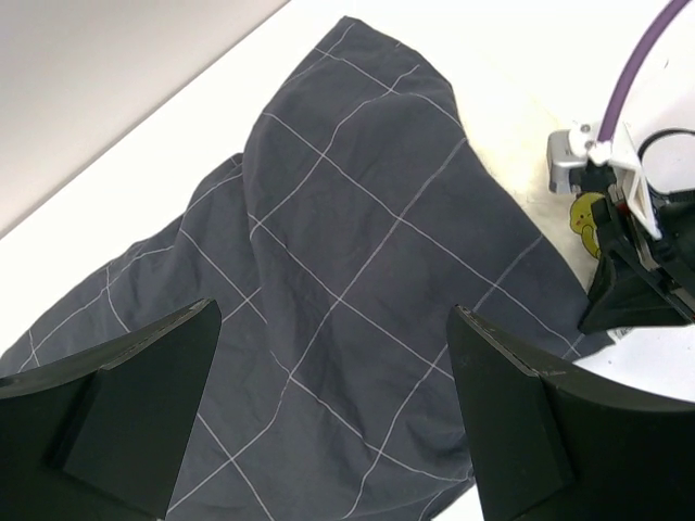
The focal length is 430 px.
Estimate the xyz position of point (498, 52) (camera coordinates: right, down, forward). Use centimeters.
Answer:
(17.4, -24.3, 48.6)

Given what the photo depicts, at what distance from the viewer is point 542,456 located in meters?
0.077

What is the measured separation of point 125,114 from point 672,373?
65.3cm

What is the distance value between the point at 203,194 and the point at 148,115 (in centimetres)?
20.8

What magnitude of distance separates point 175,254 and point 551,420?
0.356 metres

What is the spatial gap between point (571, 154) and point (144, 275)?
34.3cm

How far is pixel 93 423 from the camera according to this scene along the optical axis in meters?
0.079

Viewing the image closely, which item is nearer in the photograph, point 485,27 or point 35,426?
point 35,426

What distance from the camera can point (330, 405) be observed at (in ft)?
1.068

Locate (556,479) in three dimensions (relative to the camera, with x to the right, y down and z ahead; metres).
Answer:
(0.035, 0.036, 0.072)

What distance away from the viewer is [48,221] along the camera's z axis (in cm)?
50.2

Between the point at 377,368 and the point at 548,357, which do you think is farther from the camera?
the point at 377,368

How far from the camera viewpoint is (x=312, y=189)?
0.373 meters

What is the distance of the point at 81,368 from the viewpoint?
85 millimetres

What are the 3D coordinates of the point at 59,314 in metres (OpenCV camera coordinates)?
(-0.259, 0.045, 0.379)

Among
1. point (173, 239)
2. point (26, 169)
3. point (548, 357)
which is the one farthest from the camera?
point (26, 169)

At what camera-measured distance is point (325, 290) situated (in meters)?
0.360

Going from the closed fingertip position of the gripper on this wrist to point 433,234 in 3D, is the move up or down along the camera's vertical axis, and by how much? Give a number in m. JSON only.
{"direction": "up", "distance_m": 0.041}

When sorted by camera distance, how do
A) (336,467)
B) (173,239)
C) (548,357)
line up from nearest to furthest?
(548,357) → (336,467) → (173,239)

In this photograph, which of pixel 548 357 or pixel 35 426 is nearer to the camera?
pixel 35 426

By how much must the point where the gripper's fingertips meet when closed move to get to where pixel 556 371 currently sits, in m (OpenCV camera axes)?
(0.048, 0.005, -0.063)

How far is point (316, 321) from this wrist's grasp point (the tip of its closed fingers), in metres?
0.205

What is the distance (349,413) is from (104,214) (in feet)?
1.227

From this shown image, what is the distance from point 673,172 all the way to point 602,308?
23.1cm

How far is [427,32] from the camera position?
1.630 ft

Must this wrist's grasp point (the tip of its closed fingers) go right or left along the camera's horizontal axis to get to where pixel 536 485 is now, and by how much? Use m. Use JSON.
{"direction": "right", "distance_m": 0.042}

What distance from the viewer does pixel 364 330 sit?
35.1 cm
